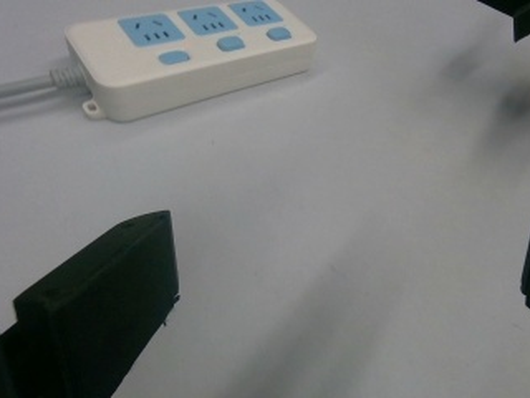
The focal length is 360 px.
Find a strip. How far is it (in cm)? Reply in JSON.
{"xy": [189, 52], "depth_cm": 23.8}
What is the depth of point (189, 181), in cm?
21.4
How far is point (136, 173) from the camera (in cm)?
20.9
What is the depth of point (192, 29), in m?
0.254
